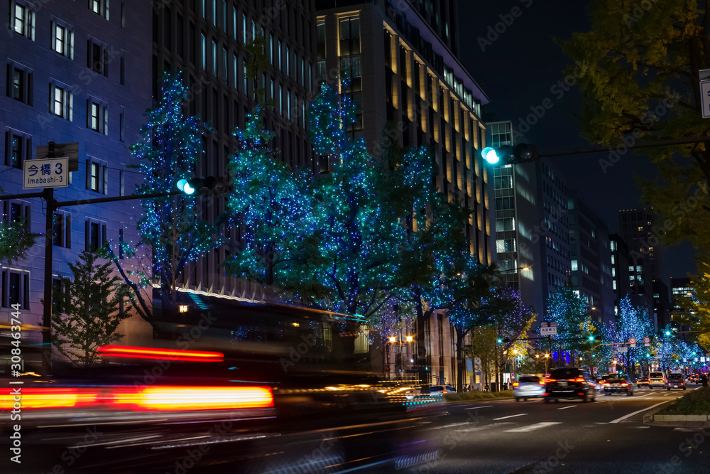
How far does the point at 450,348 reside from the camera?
256 ft

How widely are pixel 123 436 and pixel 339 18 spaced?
60504mm

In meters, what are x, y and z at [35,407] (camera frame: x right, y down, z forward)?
(-4.18, 2.23, 10.34)

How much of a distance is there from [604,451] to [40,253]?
27556 millimetres

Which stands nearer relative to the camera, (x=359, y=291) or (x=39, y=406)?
(x=39, y=406)

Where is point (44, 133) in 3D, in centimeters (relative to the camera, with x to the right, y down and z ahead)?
(-1393, -462, 3547)

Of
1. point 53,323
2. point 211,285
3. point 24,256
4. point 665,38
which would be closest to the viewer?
point 665,38

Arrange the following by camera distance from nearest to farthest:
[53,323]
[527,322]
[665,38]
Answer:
[665,38]
[53,323]
[527,322]

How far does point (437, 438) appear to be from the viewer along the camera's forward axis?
54.3ft

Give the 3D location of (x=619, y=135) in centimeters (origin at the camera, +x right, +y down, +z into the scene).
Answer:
(734, -282, 2197)

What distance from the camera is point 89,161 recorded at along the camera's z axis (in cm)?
3784

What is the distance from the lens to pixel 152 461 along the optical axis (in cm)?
1135

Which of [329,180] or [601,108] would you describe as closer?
[601,108]

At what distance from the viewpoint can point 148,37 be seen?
42.5 metres

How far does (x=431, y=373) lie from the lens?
6944 cm

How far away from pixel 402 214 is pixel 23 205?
1645 centimetres

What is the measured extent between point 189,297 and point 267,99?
40341 millimetres

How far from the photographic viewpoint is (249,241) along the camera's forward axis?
46.6 m

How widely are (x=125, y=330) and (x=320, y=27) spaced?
130 feet

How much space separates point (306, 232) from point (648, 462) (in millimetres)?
22930

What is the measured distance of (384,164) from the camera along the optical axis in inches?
1507

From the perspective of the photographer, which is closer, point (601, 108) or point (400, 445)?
point (400, 445)

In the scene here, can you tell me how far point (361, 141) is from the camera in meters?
34.7
